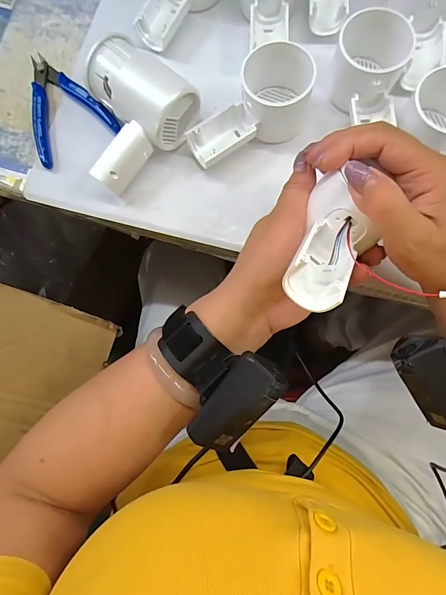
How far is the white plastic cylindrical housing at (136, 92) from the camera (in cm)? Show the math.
Opposite edges: (89, 53), (191, 127)
Physical span across the view: about 11.1 cm
Apparent span = sqrt((191 - 89)^2 + (127 - 53)^2) = 126 px
Focal length: about 360 px
Depth = focal length * physical span / apparent span = 360 * 11.1 / 126 = 31.7 cm
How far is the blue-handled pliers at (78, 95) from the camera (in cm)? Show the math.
Opposite edges: (43, 58), (44, 168)
Physical span across the view: about 10.7 cm
Apparent span = sqrt((44 - 43)^2 + (168 - 58)^2) = 110 px
Depth = focal length * physical span / apparent span = 360 * 10.7 / 110 = 35.0 cm
